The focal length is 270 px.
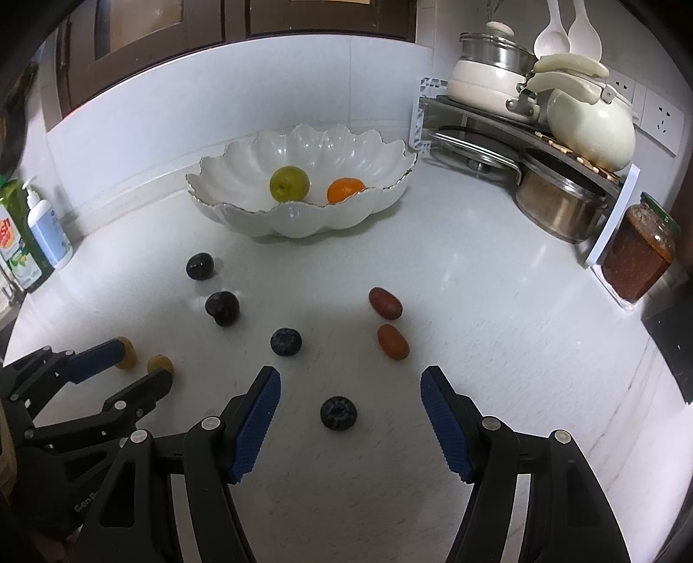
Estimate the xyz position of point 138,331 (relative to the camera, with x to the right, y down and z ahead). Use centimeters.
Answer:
(-20.2, 3.3, 19.4)

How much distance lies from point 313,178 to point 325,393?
307 mm

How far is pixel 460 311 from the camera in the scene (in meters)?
0.22

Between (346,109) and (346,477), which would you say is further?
(346,109)

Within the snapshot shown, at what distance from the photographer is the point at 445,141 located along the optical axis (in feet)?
1.18

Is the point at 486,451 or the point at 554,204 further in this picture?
the point at 554,204

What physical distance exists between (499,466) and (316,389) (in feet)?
0.45

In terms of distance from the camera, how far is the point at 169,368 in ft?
0.53

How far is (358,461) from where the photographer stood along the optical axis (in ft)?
0.46

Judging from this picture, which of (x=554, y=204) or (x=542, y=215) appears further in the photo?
(x=542, y=215)

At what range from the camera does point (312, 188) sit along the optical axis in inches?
13.47

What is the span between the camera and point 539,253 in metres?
0.28

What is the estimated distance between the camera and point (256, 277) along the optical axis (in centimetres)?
24.0

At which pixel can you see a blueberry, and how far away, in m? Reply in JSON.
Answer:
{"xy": [339, 412], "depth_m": 0.148}

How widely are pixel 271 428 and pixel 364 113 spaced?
53.5cm

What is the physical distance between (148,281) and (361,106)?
0.47m

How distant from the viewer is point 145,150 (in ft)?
1.01

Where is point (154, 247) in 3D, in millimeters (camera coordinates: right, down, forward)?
(-257, -64, 278)
